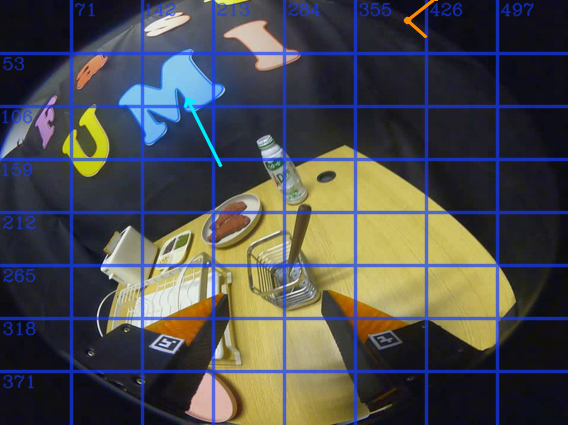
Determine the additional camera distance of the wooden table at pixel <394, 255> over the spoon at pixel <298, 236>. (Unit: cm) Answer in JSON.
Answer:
{"estimate_cm": 6.6}
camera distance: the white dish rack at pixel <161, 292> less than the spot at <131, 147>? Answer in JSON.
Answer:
{"estimate": true}
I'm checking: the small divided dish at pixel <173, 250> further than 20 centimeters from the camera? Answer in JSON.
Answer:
{"estimate": true}
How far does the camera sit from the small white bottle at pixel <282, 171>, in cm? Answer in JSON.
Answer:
{"estimate_cm": 41.4}
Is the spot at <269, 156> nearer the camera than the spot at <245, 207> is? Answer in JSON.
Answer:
{"estimate": true}
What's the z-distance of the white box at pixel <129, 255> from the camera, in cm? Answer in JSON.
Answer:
{"estimate_cm": 47.8}
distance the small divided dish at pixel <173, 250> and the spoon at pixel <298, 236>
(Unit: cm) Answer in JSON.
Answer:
{"estimate_cm": 55.3}
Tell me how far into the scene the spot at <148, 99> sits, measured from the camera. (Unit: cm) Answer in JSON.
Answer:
{"estimate_cm": 42.2}
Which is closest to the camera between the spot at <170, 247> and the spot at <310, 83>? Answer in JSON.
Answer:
{"estimate": "spot at <310, 83>"}
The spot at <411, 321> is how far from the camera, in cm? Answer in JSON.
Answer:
{"estimate_cm": 16.2}
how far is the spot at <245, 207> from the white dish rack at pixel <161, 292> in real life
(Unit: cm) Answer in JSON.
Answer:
{"estimate_cm": 38.3}
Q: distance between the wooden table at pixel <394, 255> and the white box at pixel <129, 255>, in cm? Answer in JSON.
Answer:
{"estimate_cm": 72.3}
